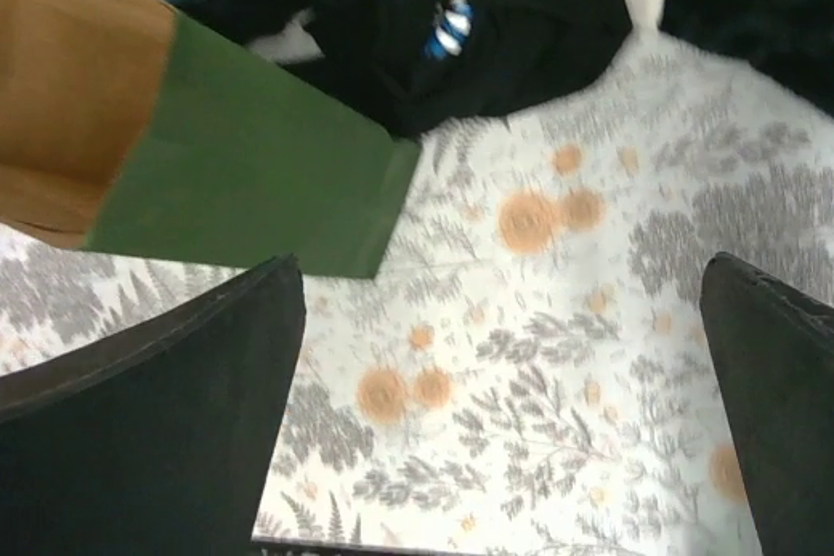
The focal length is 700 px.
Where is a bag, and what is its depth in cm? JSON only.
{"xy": [29, 90], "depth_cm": 45.6}
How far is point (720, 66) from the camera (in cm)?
49.5
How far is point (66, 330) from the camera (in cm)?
62.3
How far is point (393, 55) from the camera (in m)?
0.484
